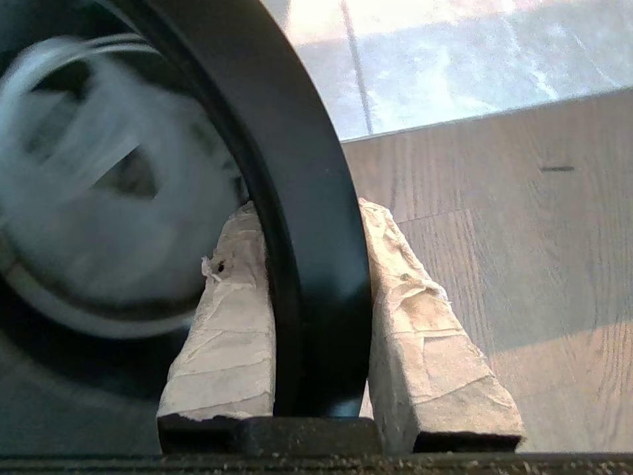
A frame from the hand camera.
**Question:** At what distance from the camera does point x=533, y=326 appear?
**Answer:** 70.4cm

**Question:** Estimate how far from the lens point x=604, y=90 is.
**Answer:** 72.2cm

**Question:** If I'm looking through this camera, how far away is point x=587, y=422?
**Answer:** 72.6cm

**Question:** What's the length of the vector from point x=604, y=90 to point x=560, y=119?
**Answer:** 9.2cm

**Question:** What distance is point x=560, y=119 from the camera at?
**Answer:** 70.7cm

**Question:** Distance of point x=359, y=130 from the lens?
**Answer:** 63.3cm

